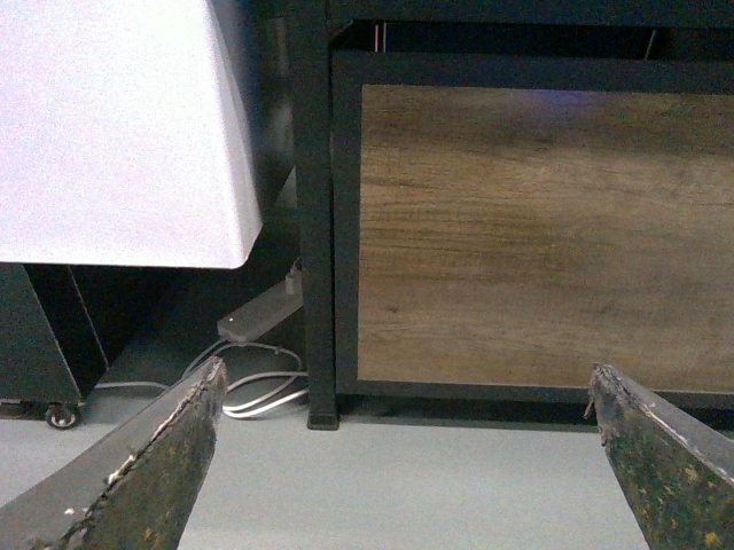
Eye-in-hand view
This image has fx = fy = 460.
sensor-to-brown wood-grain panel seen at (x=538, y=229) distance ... 20 in
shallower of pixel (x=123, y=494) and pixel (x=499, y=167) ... pixel (x=123, y=494)
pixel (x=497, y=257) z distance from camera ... 21 in
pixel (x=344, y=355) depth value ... 25 in
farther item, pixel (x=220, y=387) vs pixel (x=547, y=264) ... pixel (x=547, y=264)
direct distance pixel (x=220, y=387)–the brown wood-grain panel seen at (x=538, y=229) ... 19 in
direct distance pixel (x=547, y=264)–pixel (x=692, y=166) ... 7 in
